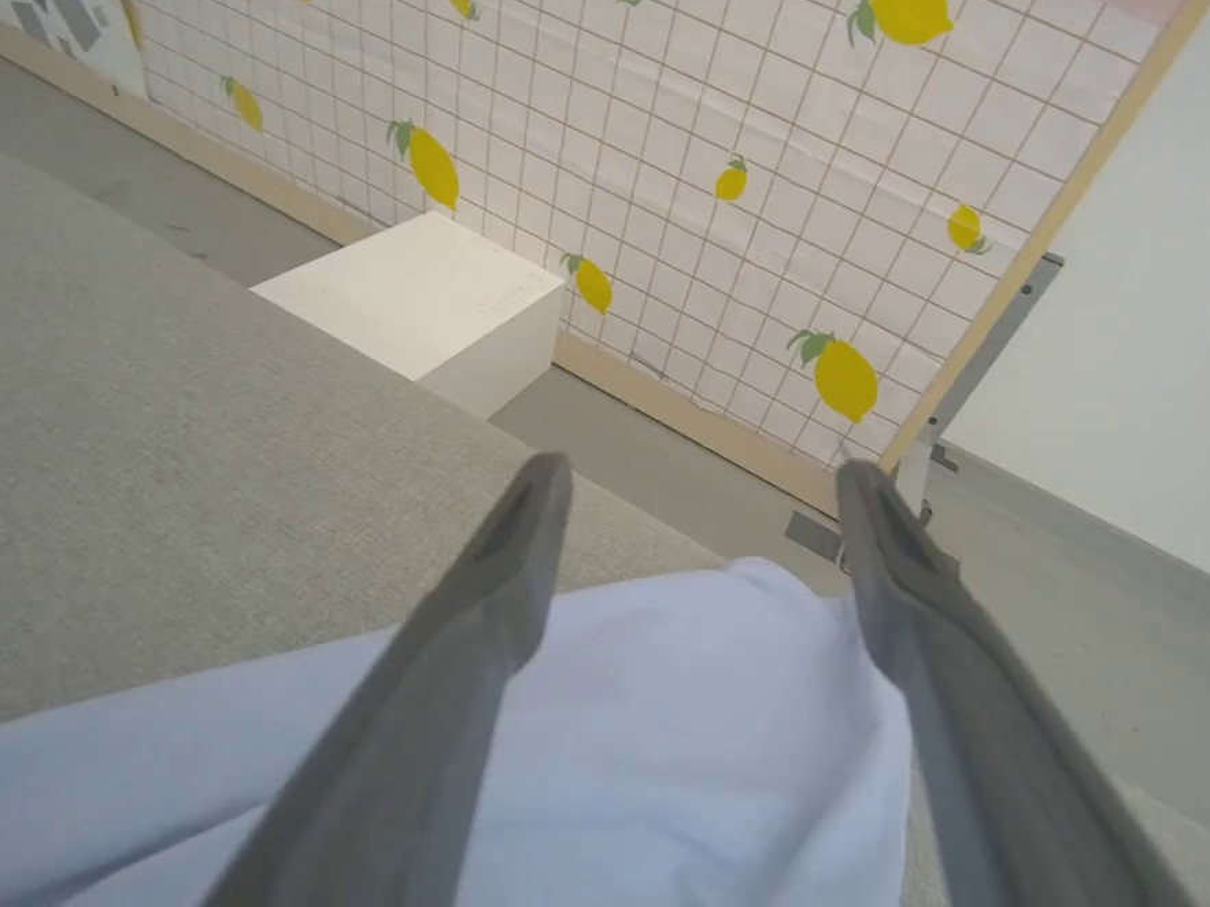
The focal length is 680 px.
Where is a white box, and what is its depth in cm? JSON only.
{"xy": [421, 295], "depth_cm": 78.6}
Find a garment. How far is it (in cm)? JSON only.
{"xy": [700, 747], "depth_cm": 27.0}
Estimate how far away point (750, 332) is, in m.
0.81
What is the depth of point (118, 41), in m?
1.01
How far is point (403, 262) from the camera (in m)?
0.82
